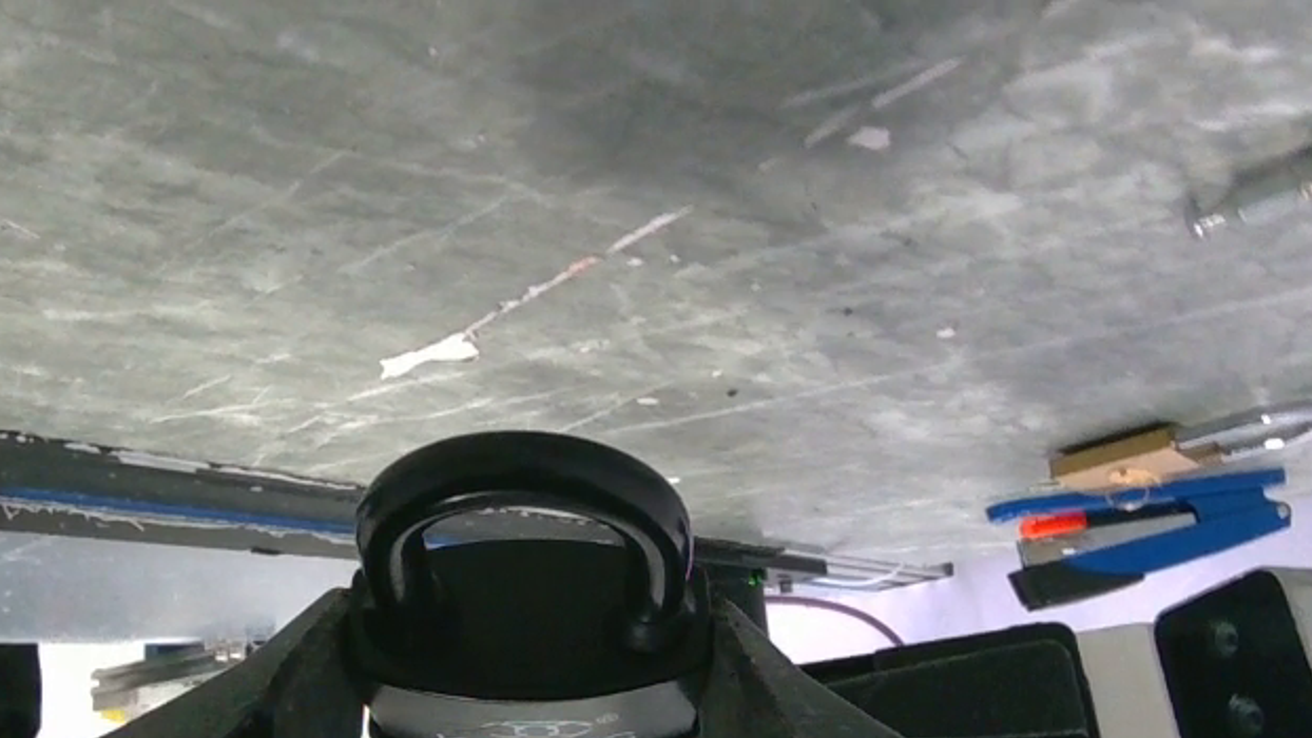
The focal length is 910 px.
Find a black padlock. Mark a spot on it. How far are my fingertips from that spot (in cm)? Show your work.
Where the fingertips would meet: at (540, 612), depth ≈ 14.9 cm
Black padlock: at (526, 642), depth ≈ 13.3 cm
Ahead = object depth - fingertip depth = 13.3 - 14.9 = -1.6 cm
Right of the fingertips ≈ -0.1 cm
Down from the fingertips ≈ 0.3 cm
Straight-line distance = sqrt(ahead^2 + right^2 + down^2) = sqrt((-1.6)^2 + (-0.1)^2 + 0.3^2) = 1.6 cm
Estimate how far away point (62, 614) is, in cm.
62.4
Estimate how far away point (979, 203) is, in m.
0.201
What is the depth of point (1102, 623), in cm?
71.3
